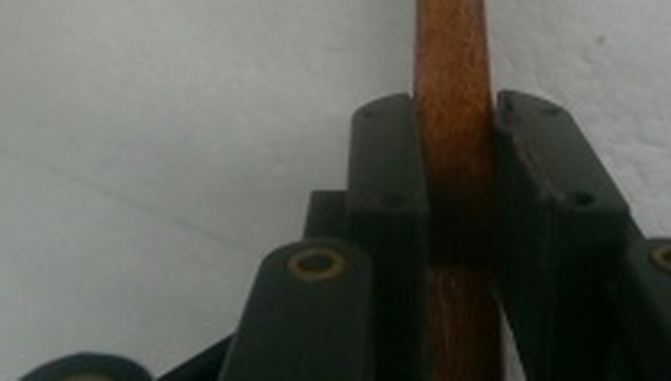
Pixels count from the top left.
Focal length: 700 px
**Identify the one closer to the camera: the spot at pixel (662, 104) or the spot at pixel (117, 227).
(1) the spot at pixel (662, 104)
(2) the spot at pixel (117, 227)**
(1)

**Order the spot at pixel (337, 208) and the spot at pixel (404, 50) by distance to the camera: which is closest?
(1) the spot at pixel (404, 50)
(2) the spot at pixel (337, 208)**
(2)

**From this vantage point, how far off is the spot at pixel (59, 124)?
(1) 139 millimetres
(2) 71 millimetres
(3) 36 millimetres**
(1)

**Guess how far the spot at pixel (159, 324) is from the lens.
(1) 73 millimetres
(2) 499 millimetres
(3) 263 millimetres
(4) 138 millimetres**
(4)

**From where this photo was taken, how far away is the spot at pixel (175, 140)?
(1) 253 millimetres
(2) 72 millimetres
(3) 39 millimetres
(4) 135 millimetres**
(4)

